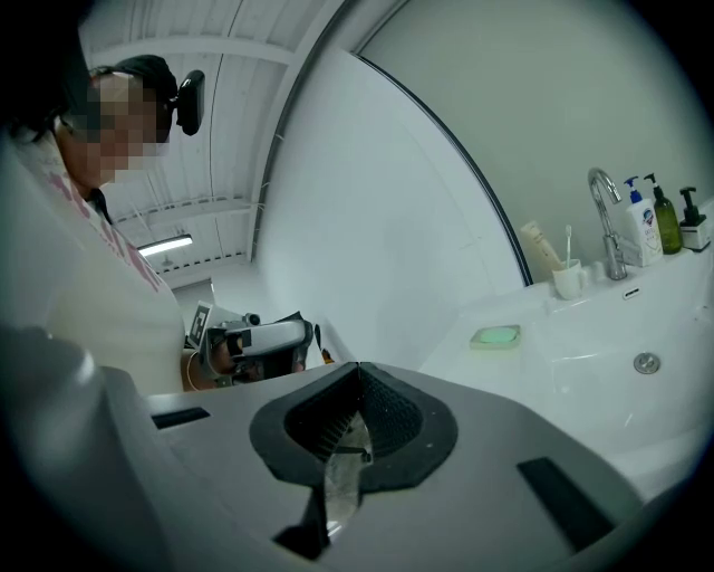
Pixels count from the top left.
Query: Let me know the depth of the spot at (446,153).
Options: 22.1 centimeters | 15.5 centimeters | 31.4 centimeters | 44.6 centimeters
Result: 44.6 centimeters
Query: Does the camera see the spot at (250,219) at a greater distance than the spot at (389,200)?
Options: Yes | No
Result: Yes
Query: Estimate the distance from the camera to the spot at (450,211).
Options: 50.4 centimeters | 25.1 centimeters | 12.5 centimeters
Result: 50.4 centimeters
Query: Tell me which of the spot at (340,277) and the spot at (302,232) sits nearer to the lens.
Options: the spot at (302,232) | the spot at (340,277)
Result: the spot at (340,277)
Query: Let me know the depth of the spot at (282,283).
Options: 441.8 centimeters | 905.8 centimeters | 1857.1 centimeters | 215.5 centimeters
Result: 215.5 centimeters
